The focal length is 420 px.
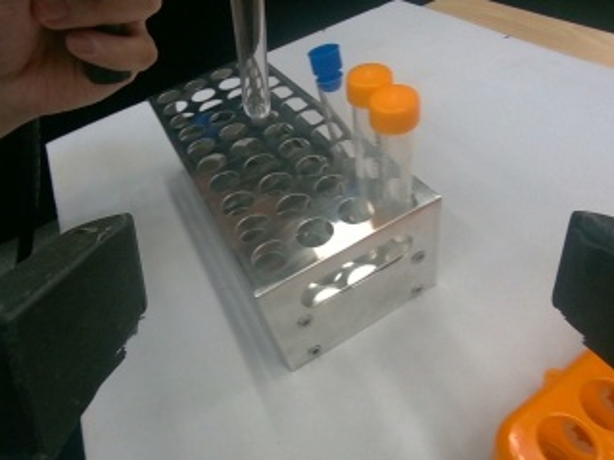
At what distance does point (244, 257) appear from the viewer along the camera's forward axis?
19.9 centimetres

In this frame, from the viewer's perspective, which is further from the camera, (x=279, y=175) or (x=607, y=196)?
(x=607, y=196)

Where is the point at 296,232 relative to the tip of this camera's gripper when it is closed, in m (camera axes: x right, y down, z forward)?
(-0.017, -0.005, 0.091)

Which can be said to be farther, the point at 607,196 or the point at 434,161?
the point at 434,161

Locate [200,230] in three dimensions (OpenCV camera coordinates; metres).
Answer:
(-0.083, 0.001, 0.330)

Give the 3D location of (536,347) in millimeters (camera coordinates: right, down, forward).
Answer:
(120, 62, 214)

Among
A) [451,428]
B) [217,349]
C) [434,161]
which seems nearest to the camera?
[451,428]

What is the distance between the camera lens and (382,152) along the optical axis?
184 millimetres

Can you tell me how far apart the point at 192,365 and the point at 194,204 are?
0.149 m

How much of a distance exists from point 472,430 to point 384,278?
0.272 ft

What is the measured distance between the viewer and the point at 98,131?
47.5 cm

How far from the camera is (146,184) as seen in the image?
0.387 m

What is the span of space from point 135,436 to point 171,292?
0.095 metres

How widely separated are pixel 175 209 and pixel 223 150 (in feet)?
0.360

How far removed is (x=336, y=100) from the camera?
22.0cm

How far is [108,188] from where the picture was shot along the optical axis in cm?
39.6

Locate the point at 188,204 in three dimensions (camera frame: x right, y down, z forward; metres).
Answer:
(-0.100, -0.022, 0.356)

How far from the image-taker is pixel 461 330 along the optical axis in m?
0.229

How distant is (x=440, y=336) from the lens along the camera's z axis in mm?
230

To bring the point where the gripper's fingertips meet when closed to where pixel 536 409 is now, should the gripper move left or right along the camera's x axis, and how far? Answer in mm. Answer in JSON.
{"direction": "right", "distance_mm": 73}

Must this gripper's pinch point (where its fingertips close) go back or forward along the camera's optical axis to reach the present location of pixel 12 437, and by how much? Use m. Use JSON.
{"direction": "back", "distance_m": 0.054}

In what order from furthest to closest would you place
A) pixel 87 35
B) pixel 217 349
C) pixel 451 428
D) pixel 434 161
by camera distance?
pixel 434 161 > pixel 217 349 > pixel 87 35 > pixel 451 428

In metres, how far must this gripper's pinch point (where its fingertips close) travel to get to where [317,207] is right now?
0.101

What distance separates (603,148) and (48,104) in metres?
0.374

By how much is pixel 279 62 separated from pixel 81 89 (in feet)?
1.034

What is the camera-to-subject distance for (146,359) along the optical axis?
0.258 metres

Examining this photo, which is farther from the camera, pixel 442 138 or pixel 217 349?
pixel 442 138
